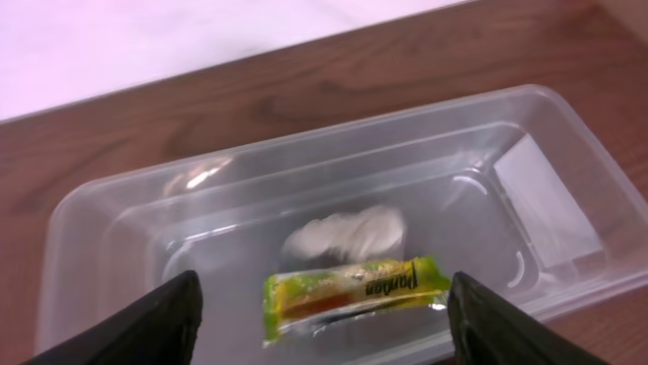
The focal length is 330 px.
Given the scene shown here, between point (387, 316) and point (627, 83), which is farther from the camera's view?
point (627, 83)

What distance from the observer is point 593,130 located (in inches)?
13.18

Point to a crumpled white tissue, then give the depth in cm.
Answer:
[344,233], 26.1 cm

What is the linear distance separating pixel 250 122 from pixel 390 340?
0.233 m

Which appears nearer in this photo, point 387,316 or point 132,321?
point 132,321

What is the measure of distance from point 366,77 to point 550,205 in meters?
0.216

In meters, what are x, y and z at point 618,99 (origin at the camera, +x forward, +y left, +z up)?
(0.353, -0.322, 0.088)

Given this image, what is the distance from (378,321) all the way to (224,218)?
0.139 m

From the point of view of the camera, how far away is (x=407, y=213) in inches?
11.14

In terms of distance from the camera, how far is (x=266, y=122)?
1.091ft

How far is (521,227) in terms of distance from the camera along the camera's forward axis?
26.8cm

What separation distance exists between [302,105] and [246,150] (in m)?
0.160

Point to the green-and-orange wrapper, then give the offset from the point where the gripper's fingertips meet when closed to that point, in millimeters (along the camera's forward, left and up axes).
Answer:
[353,292], offset (141, -24, -45)

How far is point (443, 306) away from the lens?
0.806 feet

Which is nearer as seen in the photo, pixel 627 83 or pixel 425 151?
pixel 425 151

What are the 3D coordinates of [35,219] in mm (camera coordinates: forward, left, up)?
(284, 249, -34)

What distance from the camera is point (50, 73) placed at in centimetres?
30.7

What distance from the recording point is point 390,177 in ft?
0.911

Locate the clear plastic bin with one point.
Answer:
(527, 193)

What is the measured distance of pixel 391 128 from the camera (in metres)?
0.216
